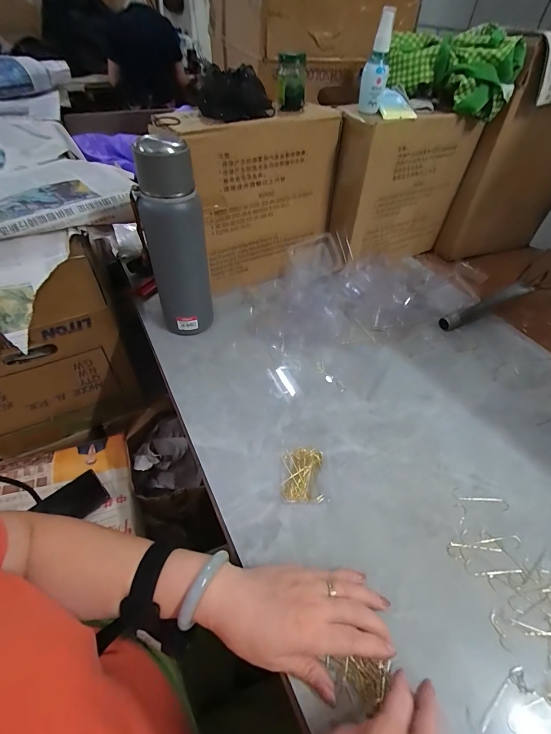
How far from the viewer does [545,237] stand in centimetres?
86.4

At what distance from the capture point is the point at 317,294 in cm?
64.5

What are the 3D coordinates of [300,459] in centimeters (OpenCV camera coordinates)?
(3.2, 11.5, 43.2)

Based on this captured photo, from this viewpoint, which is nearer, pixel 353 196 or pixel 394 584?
pixel 394 584

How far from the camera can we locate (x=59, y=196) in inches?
21.46

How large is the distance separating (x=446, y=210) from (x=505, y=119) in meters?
0.17

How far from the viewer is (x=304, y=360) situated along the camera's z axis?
0.56m

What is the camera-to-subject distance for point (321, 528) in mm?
381

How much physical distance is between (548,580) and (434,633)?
140 millimetres

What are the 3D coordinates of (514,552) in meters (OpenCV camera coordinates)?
(0.257, 0.200, 0.373)

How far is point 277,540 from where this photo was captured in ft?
1.21

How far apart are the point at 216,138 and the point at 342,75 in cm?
42.3

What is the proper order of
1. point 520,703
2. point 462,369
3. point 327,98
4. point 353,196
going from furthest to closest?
point 327,98 → point 353,196 → point 462,369 → point 520,703

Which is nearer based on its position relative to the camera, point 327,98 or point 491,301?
point 491,301

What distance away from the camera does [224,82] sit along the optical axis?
479 millimetres

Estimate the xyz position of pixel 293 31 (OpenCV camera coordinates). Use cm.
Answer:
(3.5, -65.3, 67.5)

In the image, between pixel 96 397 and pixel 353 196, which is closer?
pixel 353 196

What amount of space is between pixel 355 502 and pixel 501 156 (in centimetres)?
71.8

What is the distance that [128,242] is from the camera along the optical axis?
0.74 meters

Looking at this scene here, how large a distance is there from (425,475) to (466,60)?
66.1 cm

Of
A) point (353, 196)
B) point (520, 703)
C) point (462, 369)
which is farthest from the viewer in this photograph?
point (353, 196)

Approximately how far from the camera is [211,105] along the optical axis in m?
0.51

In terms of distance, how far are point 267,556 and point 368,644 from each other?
0.381 ft
